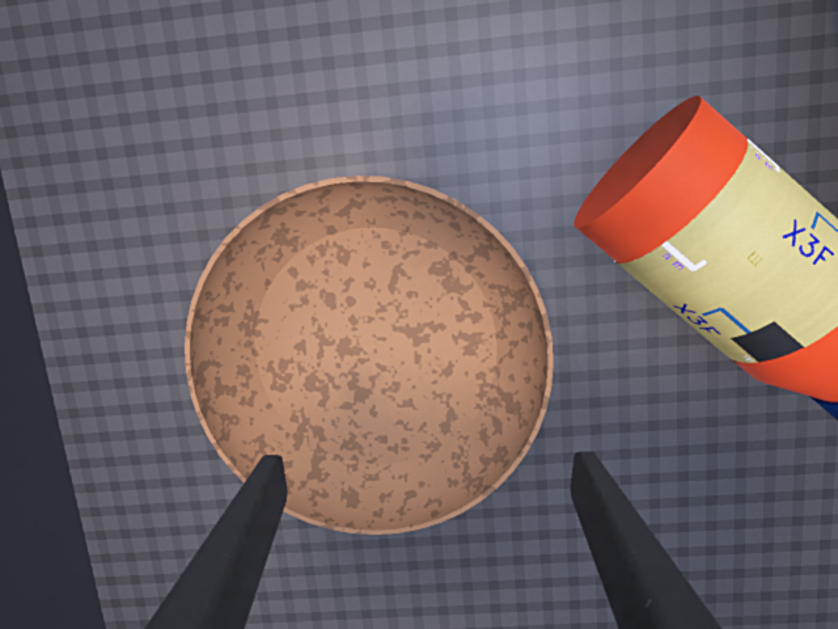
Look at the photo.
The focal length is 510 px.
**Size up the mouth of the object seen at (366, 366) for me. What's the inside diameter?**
0.104 m

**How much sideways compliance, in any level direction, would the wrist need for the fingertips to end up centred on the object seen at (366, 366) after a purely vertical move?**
0.022 m

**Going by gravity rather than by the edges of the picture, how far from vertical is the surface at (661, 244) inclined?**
49°

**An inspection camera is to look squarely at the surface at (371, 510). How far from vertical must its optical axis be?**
61°

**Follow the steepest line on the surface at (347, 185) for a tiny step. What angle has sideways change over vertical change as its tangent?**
21°

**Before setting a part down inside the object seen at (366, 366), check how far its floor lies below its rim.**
0.018 m

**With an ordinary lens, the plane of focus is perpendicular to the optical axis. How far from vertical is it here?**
79°

